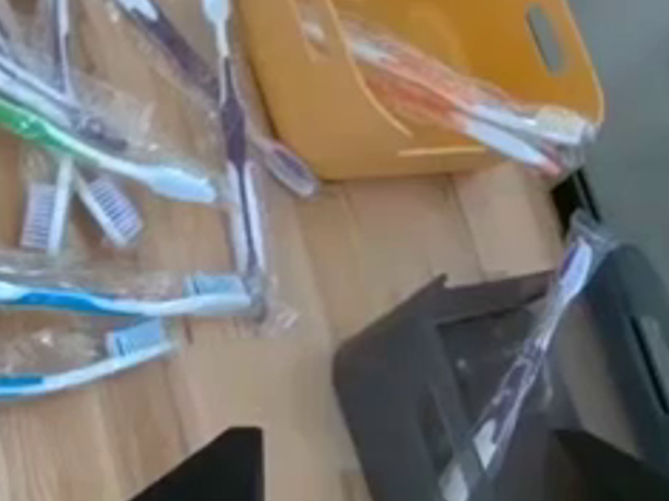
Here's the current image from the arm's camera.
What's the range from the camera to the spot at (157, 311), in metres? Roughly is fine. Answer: About 0.40 metres
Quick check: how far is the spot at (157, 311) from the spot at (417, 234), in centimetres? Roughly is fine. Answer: About 19 centimetres
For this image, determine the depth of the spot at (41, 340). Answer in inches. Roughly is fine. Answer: About 14 inches
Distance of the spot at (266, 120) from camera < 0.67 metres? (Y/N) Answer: Y
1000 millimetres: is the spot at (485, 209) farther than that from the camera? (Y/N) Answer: N
